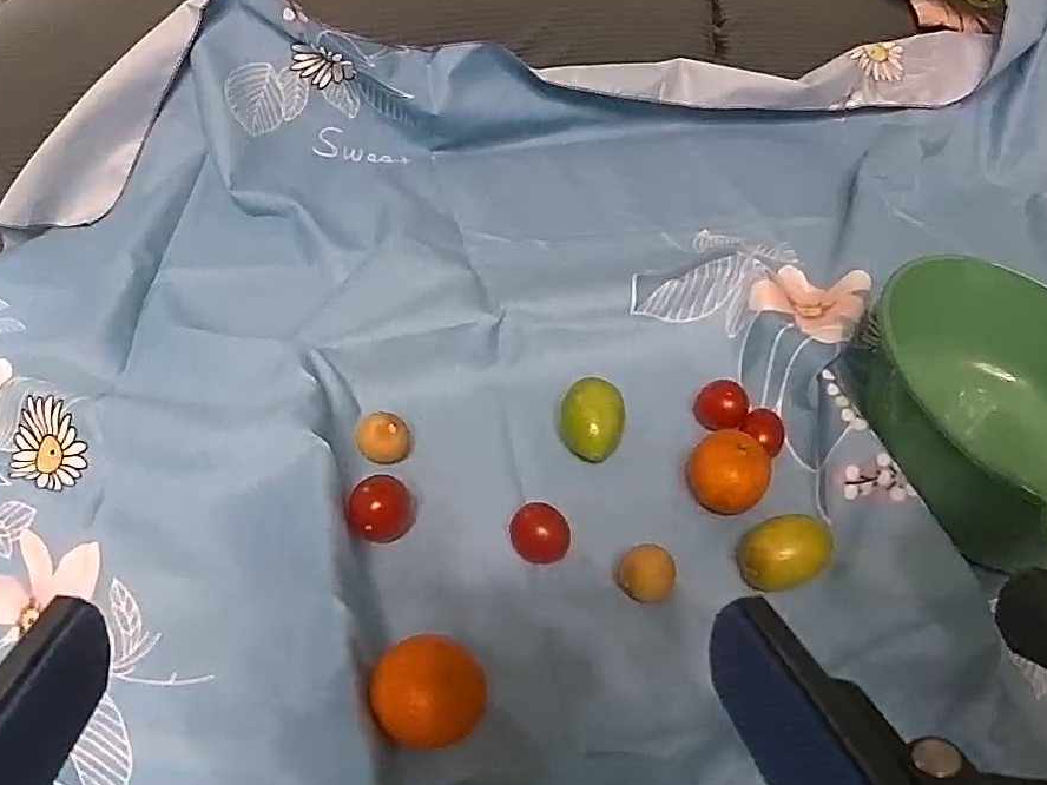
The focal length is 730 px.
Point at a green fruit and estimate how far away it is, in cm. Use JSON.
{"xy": [590, 407], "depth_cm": 36.2}
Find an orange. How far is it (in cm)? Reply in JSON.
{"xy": [426, 684], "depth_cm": 25.4}
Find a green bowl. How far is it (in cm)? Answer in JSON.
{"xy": [995, 390], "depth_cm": 36.6}
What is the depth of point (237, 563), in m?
0.333
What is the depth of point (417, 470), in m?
0.375
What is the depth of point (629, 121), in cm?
63.6
